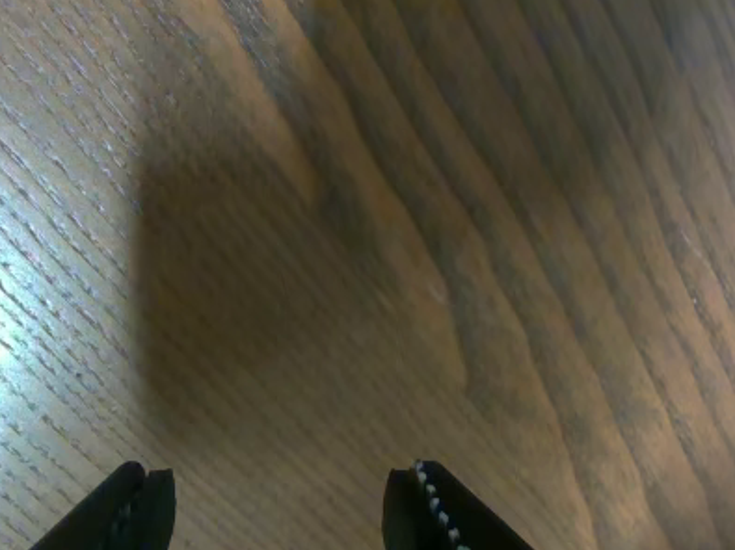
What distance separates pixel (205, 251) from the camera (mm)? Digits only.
122
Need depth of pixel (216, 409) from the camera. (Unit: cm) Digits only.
13.2
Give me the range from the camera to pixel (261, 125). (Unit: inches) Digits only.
4.7
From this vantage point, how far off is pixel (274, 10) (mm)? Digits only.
116
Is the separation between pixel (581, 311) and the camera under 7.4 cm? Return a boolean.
false
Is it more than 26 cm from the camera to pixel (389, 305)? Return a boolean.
false
